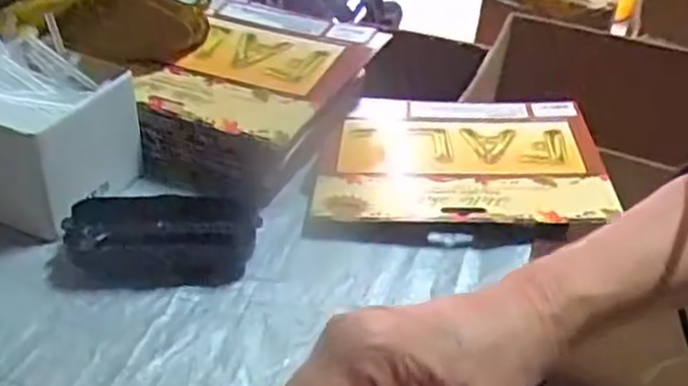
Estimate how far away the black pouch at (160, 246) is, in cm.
43.4
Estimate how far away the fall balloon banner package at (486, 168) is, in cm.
50.8
